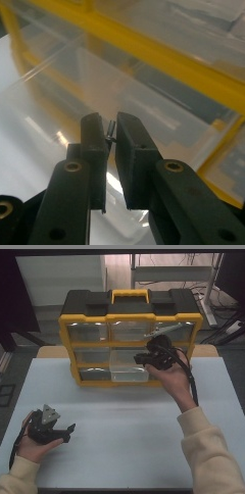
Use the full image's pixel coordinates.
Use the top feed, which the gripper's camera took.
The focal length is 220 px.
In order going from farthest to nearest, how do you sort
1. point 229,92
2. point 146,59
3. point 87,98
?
point 87,98
point 146,59
point 229,92

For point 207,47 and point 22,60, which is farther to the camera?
point 22,60

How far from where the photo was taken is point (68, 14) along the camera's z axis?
0.540ft

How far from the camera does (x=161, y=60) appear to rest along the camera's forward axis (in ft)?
0.458

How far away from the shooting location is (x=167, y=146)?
19.3 centimetres

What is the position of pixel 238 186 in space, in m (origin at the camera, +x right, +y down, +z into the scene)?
(0.086, 0.048, 0.183)

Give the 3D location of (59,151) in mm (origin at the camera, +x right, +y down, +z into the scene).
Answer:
(-95, 44, 327)

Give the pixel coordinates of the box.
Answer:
[65,92]

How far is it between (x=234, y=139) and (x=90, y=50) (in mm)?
118

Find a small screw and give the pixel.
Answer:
[109, 131]

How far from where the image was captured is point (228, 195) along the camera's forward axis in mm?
192

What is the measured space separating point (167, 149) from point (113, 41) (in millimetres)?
99

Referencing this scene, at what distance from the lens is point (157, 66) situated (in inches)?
5.65

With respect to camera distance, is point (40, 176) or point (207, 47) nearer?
point (207, 47)

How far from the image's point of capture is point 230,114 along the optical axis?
0.465ft

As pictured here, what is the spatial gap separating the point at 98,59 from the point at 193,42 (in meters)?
0.067

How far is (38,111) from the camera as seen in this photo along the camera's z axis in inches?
14.28

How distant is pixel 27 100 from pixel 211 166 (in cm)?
31.0

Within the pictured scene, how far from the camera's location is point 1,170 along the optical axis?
0.303 metres
